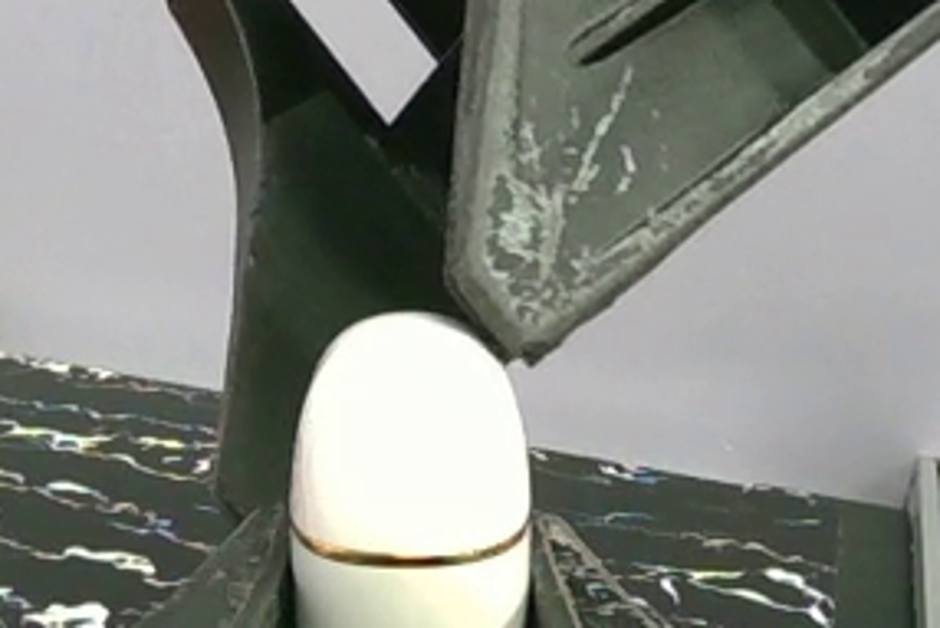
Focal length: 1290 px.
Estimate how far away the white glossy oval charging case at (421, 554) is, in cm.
12.2
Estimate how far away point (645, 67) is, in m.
0.148
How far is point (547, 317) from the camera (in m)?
0.130
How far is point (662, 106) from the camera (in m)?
0.147
